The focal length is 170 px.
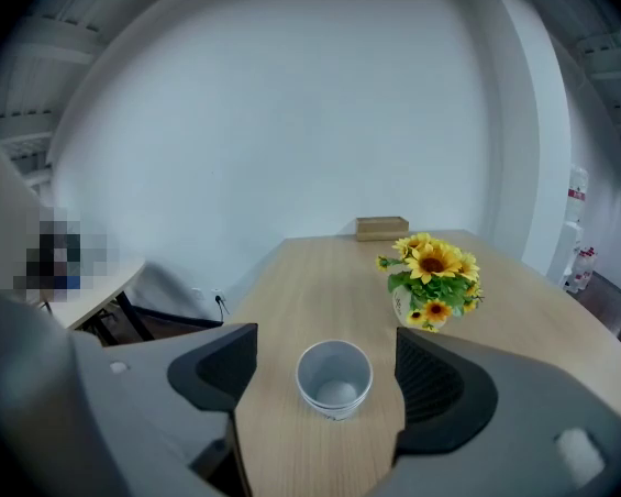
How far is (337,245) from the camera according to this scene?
2.336ft

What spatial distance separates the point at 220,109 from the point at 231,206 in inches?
20.23

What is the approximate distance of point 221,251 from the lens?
967 mm

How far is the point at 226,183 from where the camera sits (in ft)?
2.605

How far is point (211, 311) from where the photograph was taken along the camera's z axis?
1218 mm

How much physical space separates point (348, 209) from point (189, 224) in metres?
0.959

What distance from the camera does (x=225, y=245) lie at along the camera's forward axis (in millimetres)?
946

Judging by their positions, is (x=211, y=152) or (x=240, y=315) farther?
(x=211, y=152)

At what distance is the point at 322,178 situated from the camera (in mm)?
740

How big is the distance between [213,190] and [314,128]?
61.4 cm

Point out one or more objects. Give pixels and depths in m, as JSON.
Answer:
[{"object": "wooden table", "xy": [310, 276], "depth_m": 0.508}, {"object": "white cup", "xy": [333, 377], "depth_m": 0.193}]

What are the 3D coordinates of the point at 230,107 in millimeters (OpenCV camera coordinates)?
(-408, -694, 633)

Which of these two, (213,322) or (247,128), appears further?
(213,322)

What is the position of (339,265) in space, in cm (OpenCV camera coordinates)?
(9.5, 5.7, 54.7)

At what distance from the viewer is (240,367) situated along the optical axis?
6.7cm

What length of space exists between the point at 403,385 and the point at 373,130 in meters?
0.853

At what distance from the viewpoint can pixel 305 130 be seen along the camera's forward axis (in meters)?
0.657

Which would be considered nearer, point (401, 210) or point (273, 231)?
point (401, 210)
